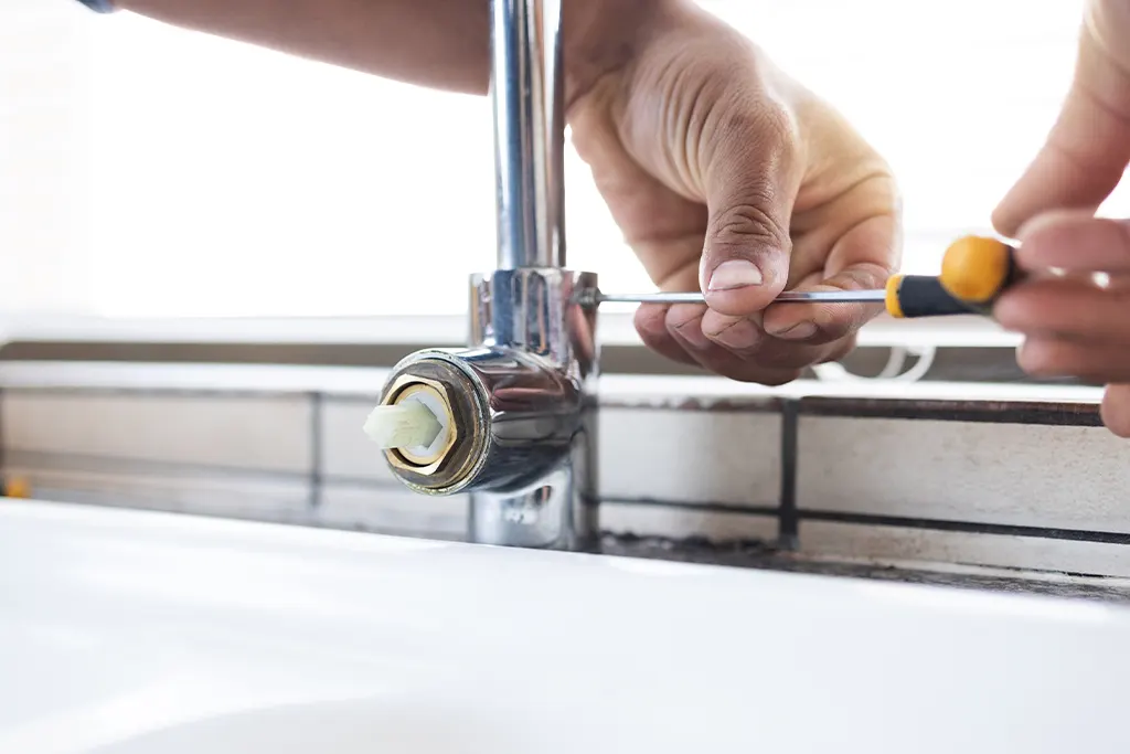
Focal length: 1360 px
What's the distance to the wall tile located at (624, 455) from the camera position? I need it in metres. 0.532 metres
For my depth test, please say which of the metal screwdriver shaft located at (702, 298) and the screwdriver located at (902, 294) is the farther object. the metal screwdriver shaft
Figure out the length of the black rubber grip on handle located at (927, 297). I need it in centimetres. 2.1 centimetres
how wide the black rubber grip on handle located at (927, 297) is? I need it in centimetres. 1.1 centimetres
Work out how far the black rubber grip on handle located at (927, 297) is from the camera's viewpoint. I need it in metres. 0.361 metres
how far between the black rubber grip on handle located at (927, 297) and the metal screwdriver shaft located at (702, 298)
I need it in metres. 0.088 metres
